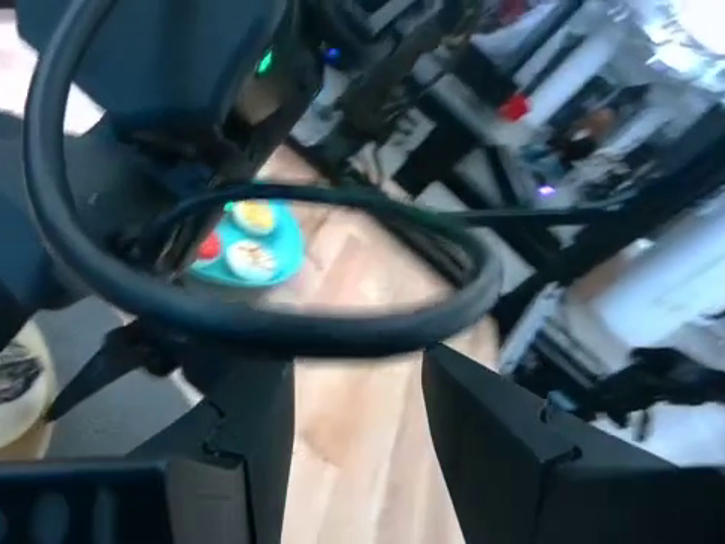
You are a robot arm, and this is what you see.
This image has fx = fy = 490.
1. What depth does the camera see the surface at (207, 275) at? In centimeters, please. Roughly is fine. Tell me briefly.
Depth: 42 centimeters.
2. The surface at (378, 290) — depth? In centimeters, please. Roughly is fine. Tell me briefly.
64 centimeters from the camera.
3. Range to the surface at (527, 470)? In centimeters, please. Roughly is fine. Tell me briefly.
7 centimeters or so.
